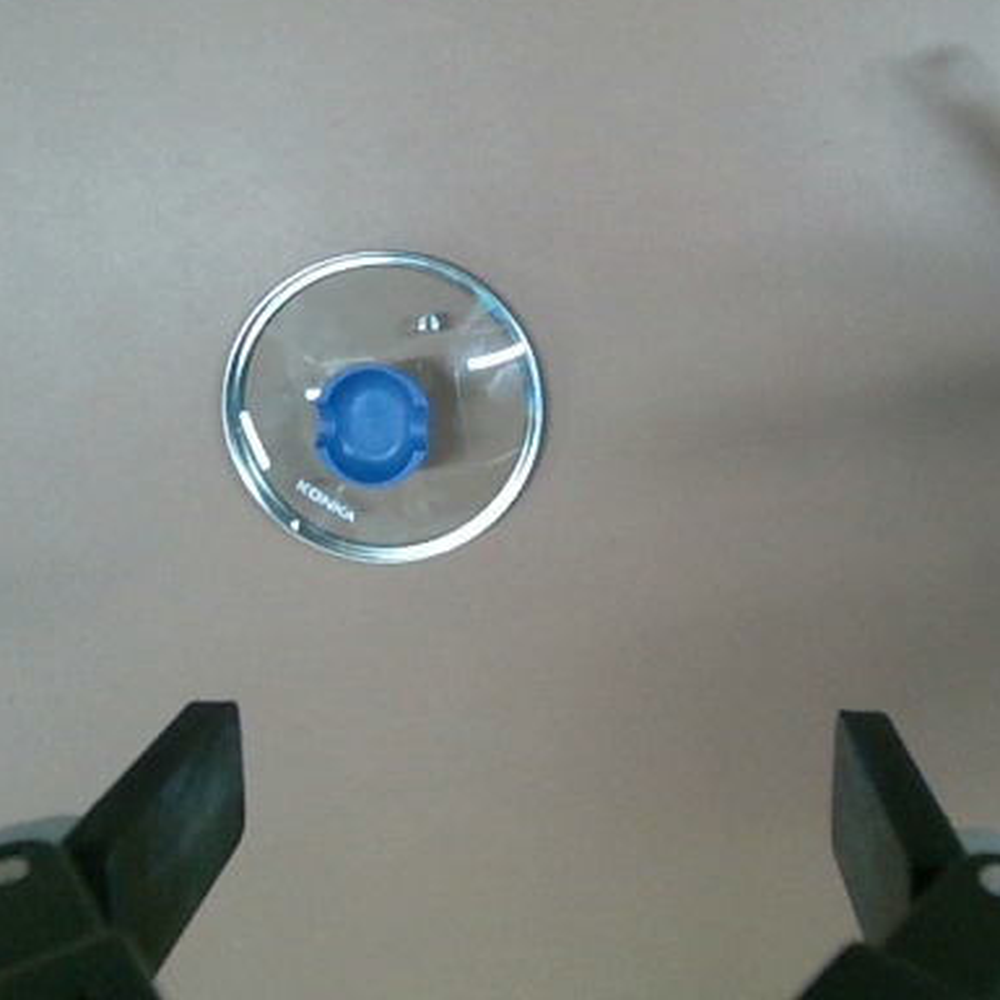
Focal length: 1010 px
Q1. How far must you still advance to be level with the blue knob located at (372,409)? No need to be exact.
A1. 13 inches.

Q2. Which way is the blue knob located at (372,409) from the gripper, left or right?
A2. Left.

